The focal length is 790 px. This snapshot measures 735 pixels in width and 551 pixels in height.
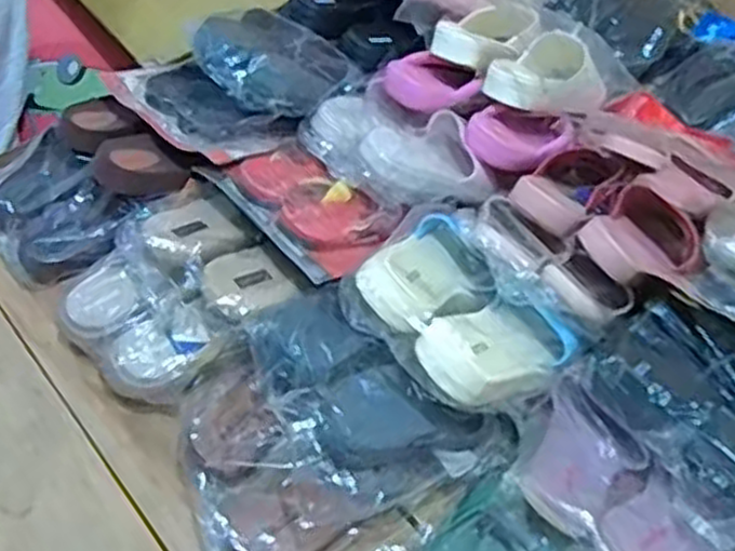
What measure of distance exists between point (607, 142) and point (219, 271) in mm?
470

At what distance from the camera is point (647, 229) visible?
1110 mm

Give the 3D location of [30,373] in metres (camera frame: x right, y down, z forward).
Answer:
(-0.329, 0.096, 0.748)

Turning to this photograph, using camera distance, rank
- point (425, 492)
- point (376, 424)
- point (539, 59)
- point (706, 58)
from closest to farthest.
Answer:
1. point (376, 424)
2. point (425, 492)
3. point (539, 59)
4. point (706, 58)

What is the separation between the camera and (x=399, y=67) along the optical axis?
0.99m

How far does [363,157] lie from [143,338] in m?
0.30

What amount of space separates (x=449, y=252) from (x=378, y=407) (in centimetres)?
20.7

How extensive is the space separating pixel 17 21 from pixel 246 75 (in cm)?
47.1

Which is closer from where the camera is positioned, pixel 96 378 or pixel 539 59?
pixel 96 378

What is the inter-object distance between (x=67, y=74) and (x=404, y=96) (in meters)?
0.62

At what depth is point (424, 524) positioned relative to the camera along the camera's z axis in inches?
30.30

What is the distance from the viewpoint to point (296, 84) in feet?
3.07

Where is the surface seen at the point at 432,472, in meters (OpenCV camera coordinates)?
(0.050, 0.165, 0.735)

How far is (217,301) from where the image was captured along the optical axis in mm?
738

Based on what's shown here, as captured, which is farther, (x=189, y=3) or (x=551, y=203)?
(x=189, y=3)

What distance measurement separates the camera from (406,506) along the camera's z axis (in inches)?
30.02

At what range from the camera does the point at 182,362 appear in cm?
75.7

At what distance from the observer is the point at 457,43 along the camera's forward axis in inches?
39.19

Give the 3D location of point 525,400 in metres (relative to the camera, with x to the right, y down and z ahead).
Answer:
(0.141, 0.111, 0.798)

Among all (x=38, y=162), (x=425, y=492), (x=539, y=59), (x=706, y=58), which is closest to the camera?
(x=425, y=492)

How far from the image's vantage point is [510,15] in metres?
1.05

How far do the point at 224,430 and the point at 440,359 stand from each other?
206mm
